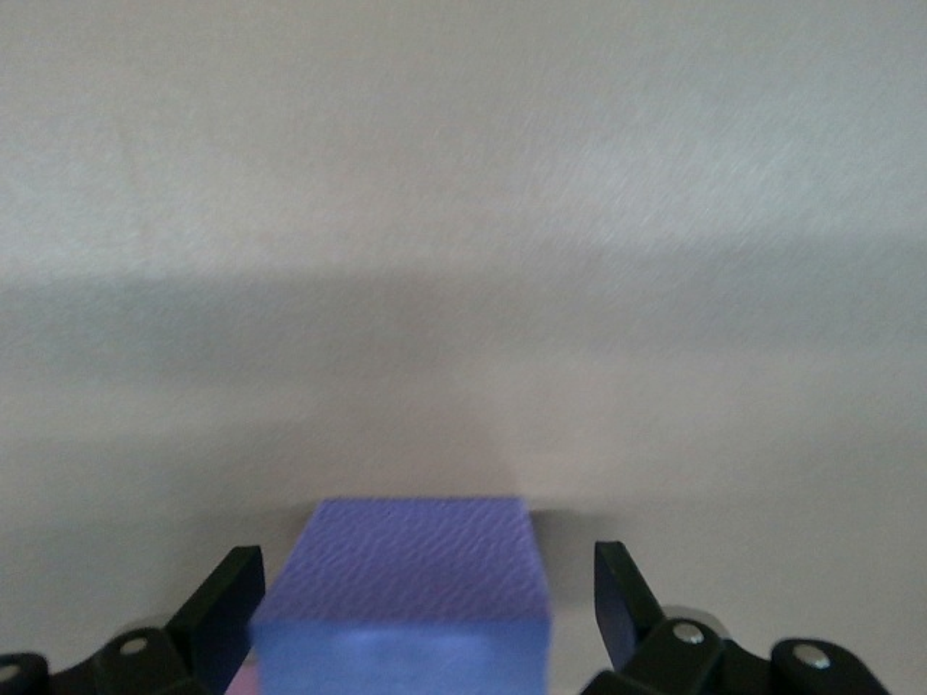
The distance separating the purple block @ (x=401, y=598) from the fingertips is 4.1 centimetres.
